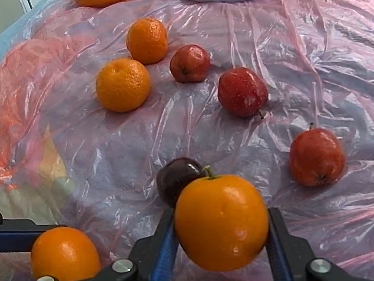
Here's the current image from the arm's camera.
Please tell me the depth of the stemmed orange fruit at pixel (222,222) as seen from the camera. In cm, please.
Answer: 9.5
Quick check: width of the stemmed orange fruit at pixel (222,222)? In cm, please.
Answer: 3.8
